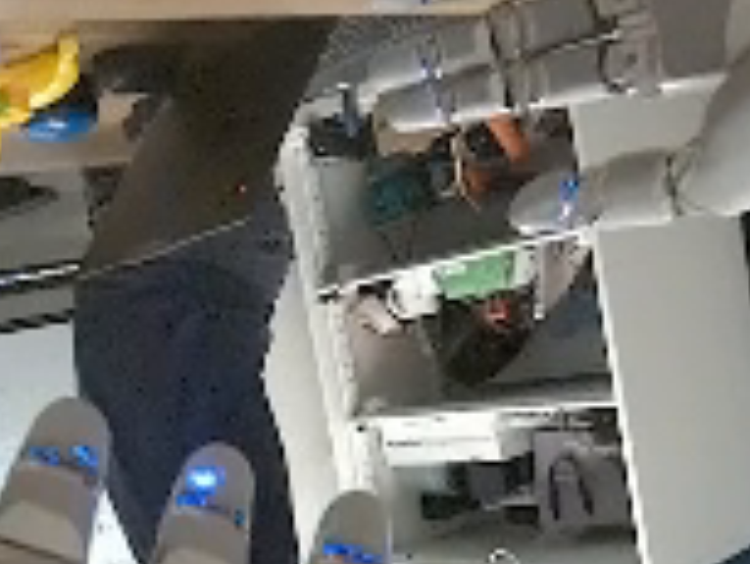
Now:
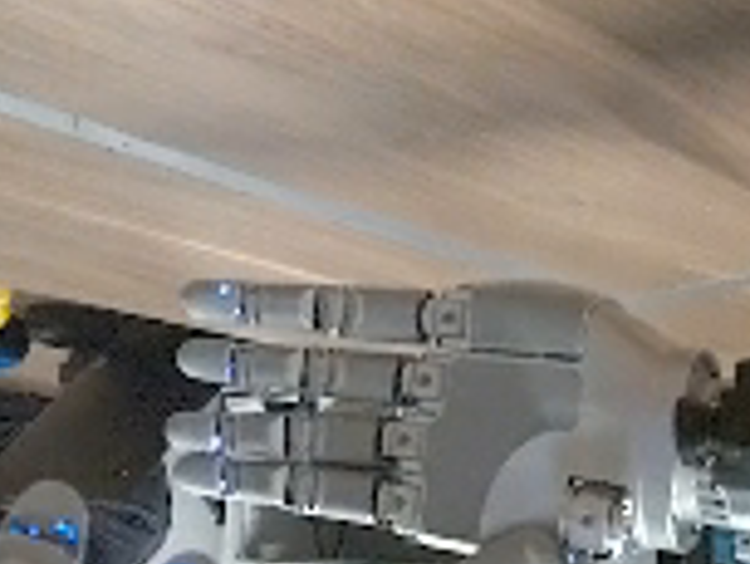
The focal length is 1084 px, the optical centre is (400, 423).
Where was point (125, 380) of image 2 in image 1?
[205, 112]
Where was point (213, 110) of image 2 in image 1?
out of view
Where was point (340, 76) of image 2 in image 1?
out of view
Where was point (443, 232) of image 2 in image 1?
out of view
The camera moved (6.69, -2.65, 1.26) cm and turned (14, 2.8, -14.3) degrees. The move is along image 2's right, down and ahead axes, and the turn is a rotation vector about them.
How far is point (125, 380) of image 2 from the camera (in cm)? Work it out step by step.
In image 1: (205, 112)
Lens distortion: small, but non-square pixels can throw off triangulation
Estimated depth: about 99.7 cm
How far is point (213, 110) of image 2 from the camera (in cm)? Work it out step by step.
In image 1: out of view, so can't triangulate
Estimated depth: about 40.2 cm
